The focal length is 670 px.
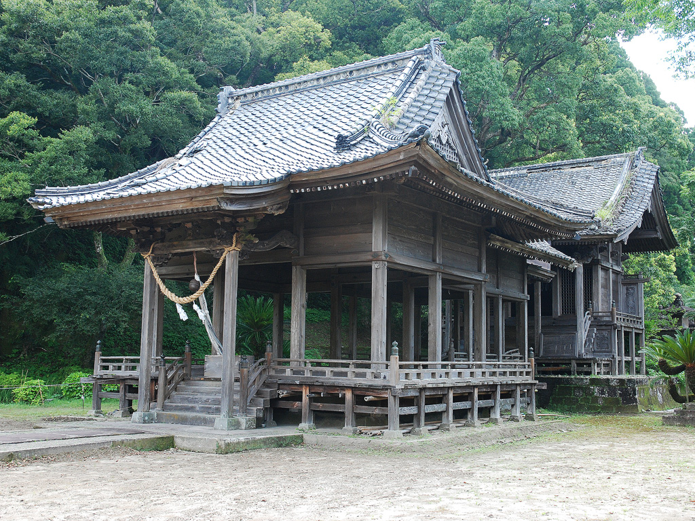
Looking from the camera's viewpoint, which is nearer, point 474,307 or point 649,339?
point 474,307

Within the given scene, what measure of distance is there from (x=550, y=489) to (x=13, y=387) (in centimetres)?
1931

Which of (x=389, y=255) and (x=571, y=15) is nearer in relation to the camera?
(x=389, y=255)

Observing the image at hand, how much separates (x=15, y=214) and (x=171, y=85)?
7.95 m

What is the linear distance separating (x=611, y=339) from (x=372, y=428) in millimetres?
13701

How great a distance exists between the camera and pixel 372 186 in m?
12.8

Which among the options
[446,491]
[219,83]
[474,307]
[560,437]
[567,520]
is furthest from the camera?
[219,83]

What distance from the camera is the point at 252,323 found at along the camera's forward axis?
22531 millimetres

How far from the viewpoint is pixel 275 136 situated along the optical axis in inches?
617

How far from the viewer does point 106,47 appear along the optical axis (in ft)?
82.9

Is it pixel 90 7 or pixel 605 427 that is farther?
pixel 90 7

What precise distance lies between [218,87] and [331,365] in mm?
14558

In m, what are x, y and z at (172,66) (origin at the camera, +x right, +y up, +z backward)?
(-6.99, 7.78, -26.84)

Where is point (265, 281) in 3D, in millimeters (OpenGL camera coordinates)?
(-2118, -536, -17375)

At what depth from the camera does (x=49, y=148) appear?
22.8m

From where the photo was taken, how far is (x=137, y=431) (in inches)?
459

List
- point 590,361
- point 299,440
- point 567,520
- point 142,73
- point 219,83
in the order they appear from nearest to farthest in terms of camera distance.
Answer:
point 567,520 → point 299,440 → point 590,361 → point 142,73 → point 219,83

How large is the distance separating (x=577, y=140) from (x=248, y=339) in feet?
72.9

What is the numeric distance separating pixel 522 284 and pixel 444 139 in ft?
22.9

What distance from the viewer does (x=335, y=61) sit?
37.1 meters

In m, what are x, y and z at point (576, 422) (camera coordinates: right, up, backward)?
(6.24, -4.41, -18.28)

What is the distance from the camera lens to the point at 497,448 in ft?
42.1

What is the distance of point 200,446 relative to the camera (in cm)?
1097
